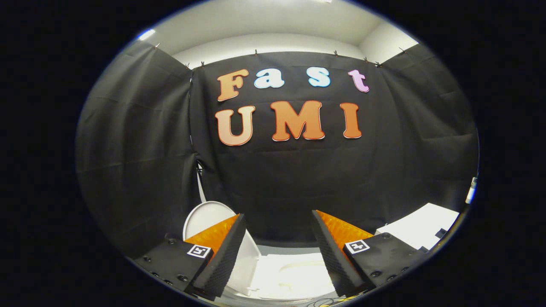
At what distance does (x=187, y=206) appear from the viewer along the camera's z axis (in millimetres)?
1088

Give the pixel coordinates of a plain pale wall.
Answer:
[273, 43]

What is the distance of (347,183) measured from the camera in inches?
41.12

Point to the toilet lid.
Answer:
(204, 217)

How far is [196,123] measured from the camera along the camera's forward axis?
3.643 ft

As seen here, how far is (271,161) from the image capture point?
1094mm

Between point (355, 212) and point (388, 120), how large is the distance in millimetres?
1065

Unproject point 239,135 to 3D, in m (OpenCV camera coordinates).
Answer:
(-0.303, -0.189, 1.076)

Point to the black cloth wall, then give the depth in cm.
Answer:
[290,179], 109.9 cm

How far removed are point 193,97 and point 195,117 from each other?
0.823 ft

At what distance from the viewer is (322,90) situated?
0.931 meters

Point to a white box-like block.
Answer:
[422, 228]

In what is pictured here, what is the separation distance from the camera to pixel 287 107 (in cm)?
97.1

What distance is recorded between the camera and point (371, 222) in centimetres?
106.1

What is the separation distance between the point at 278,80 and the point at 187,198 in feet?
4.861

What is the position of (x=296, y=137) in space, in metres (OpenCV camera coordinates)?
(0.145, -0.157, 1.020)

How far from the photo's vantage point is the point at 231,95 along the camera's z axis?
3.287ft

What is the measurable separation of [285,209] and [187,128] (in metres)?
1.271
